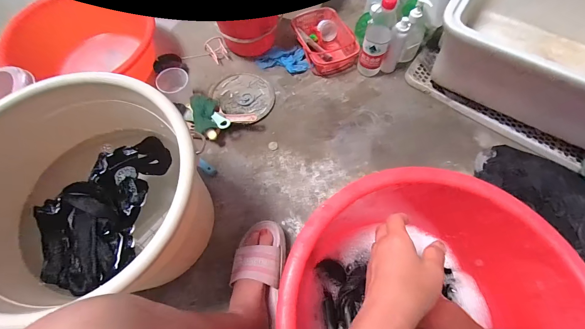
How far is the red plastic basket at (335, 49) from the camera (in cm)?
81.2
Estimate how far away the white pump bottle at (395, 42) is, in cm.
73.3
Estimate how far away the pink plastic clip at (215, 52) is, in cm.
80.4
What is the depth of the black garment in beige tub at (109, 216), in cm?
46.9
